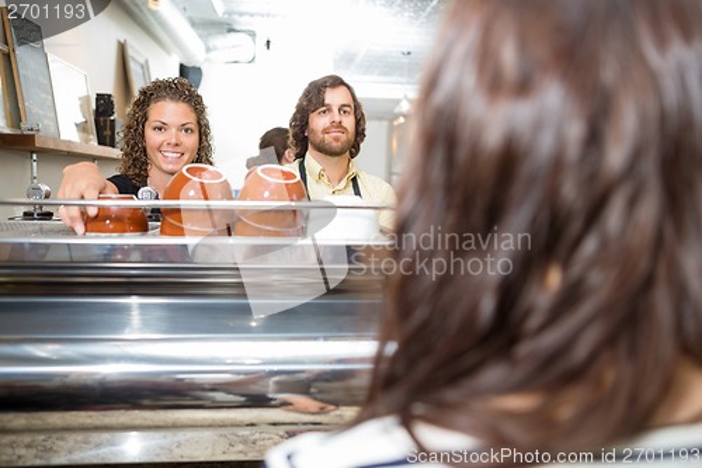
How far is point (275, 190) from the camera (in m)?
0.929
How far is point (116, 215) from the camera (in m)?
0.931
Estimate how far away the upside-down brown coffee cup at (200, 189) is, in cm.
91.5
